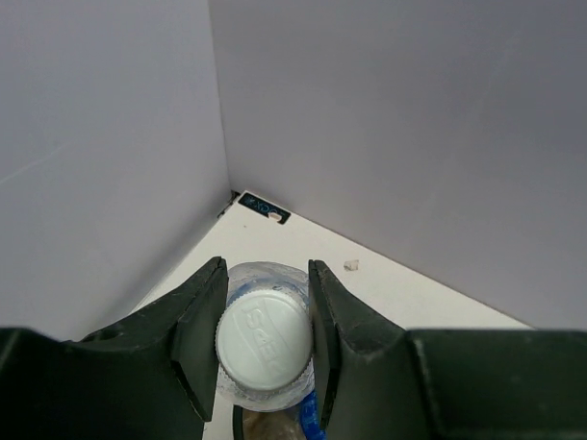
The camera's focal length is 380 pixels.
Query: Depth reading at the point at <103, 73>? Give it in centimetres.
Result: 41.8 cm.
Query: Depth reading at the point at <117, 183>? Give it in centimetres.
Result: 50.9 cm.
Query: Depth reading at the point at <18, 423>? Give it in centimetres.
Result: 3.6 cm.
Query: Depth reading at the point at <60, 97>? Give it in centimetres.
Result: 38.3 cm.
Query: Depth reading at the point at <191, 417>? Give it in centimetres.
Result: 8.8 cm.
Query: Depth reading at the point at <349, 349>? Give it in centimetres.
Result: 6.4 cm.
